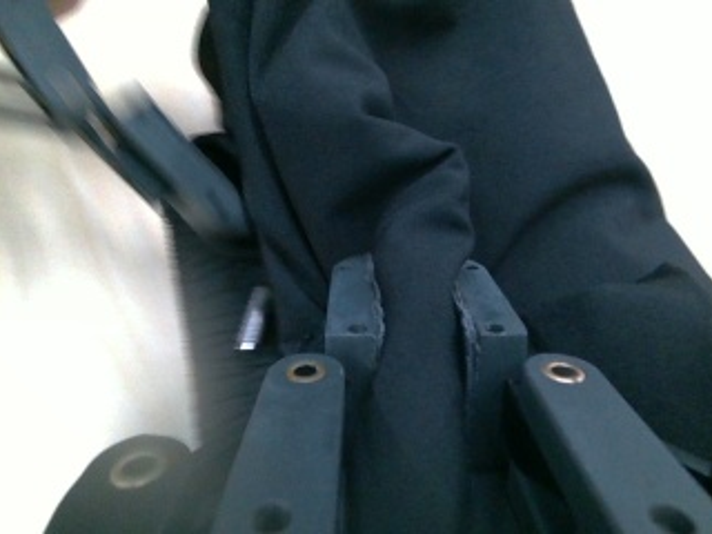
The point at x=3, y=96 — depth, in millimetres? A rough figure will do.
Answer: 104 millimetres
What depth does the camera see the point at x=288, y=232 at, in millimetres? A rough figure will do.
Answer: 112 millimetres
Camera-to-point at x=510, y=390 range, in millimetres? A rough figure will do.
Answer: 73 millimetres
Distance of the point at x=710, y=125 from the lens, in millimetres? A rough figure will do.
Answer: 191 millimetres
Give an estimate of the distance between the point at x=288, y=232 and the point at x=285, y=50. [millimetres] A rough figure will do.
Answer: 44 millimetres
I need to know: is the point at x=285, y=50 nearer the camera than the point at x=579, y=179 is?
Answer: yes
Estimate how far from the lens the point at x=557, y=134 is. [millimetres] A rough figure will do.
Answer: 148 millimetres
